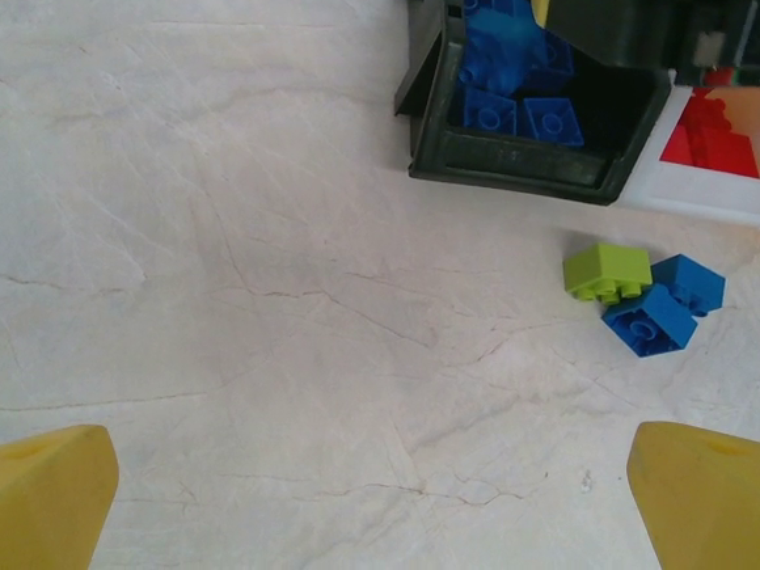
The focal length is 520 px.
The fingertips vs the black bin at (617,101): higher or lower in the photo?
The fingertips are lower in the photo.
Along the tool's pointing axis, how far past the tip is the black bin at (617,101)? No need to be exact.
In the pointing direction, the distance still to close between the jaws and the black bin is 8 inches.
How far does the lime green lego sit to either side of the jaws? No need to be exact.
Lining my fingers up with the lime green lego takes a sideways move of 5 inches right.
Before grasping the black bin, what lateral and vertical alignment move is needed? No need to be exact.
To point right at the black bin, I need to shift 5 inches right and 1 inch up.
